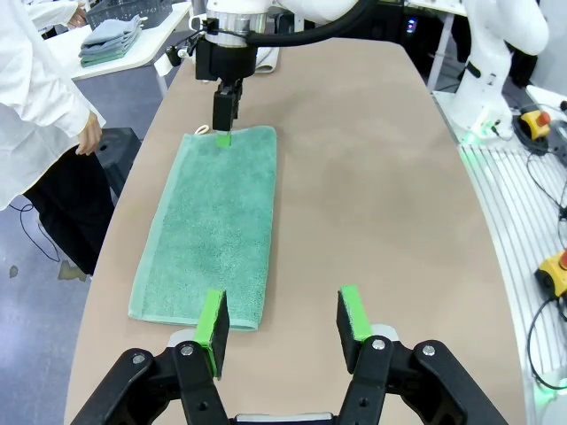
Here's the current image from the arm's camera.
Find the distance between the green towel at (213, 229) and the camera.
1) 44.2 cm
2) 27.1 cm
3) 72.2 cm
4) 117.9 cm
1) 44.2 cm
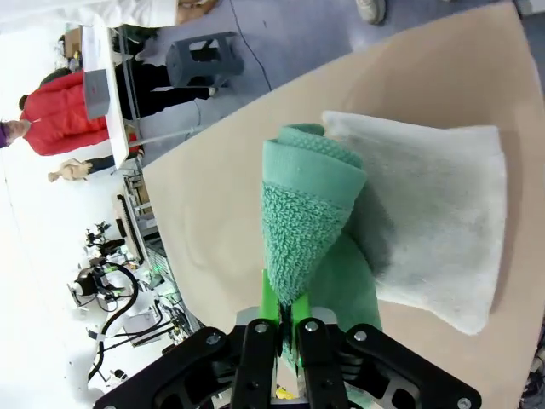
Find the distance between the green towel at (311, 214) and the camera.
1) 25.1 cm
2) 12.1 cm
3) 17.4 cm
2) 12.1 cm
